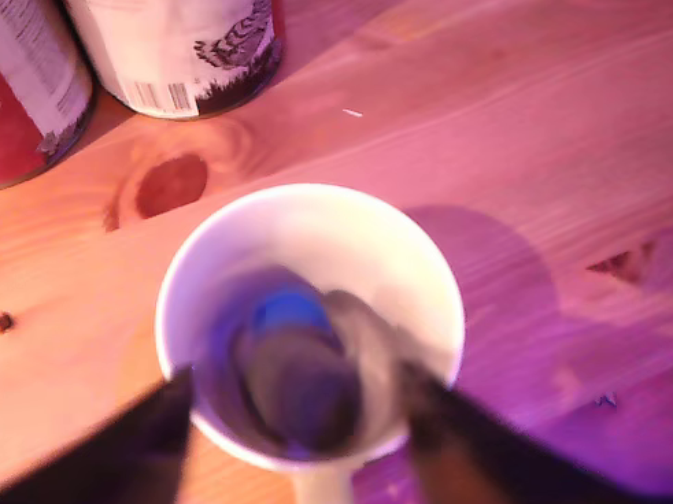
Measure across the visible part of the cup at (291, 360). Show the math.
Actual size ≈ 8.1 cm
Opposite edges: (241, 457), (376, 199)
Apparent size = sqrt((376 - 241)^2 + (457 - 199)^2) = 291 px
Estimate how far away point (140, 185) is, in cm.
28.3
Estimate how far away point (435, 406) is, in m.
0.103
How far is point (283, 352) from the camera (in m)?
0.194
